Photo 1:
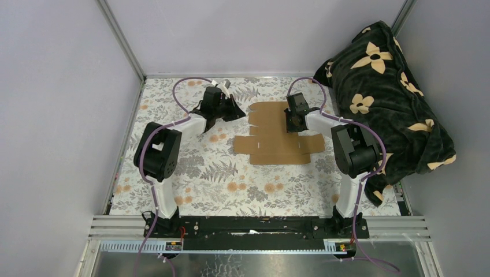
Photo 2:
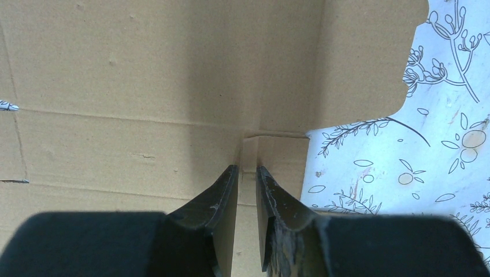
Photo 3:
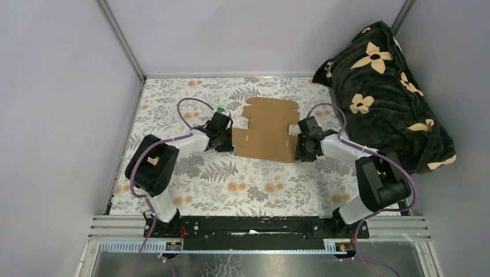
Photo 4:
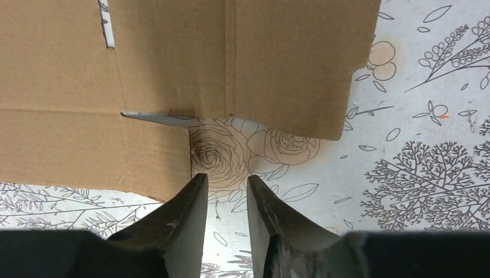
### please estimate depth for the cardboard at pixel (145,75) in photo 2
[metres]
I'd say 0.136 meters.

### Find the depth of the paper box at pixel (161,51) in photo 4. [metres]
Maybe 0.132 meters.

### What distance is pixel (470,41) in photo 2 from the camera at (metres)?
0.126 meters from the camera.

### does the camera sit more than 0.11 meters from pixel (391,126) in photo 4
Yes.

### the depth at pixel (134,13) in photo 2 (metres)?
Somewhere near 0.126 meters.

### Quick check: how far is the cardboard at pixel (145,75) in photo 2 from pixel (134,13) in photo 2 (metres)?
approx 0.031 meters

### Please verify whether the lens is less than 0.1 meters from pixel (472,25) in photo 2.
No.

